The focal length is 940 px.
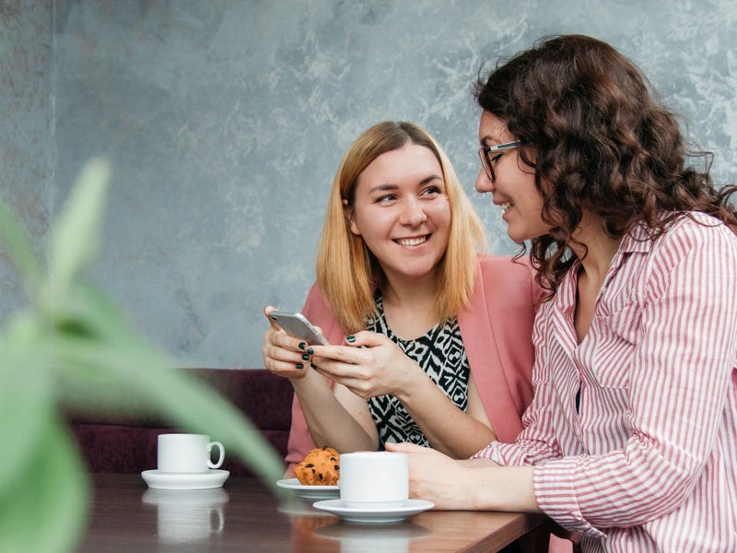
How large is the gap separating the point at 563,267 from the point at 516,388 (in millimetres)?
314

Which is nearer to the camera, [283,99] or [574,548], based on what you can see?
[574,548]

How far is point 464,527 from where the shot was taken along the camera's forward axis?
105 centimetres

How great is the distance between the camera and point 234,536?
3.23 feet

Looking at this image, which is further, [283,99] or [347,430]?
[283,99]

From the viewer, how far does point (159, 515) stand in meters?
1.15

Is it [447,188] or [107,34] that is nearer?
[447,188]

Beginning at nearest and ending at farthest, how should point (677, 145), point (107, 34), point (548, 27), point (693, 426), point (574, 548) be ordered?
1. point (693, 426)
2. point (677, 145)
3. point (574, 548)
4. point (548, 27)
5. point (107, 34)

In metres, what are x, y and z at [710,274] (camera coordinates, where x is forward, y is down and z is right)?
(1.14, 0.00, 0.41)

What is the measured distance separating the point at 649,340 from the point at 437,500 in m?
0.33

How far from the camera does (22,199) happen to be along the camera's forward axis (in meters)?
3.11

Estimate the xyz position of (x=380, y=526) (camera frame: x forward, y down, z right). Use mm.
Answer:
(1043, 277, 13)

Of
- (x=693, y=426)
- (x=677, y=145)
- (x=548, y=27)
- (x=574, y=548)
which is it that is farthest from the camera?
(x=548, y=27)

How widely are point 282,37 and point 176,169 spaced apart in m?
0.57

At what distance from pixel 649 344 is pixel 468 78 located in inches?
70.4

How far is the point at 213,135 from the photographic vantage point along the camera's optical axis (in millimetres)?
3139

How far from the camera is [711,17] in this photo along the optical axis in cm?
253

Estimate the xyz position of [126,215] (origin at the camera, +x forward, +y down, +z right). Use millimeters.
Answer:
(3223, -210, -828)

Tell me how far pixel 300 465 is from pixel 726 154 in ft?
5.61

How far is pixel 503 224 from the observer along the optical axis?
2773 millimetres

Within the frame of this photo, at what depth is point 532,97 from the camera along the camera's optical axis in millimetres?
1355

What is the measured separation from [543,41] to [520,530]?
0.76 meters

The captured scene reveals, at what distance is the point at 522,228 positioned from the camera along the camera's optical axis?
142 centimetres
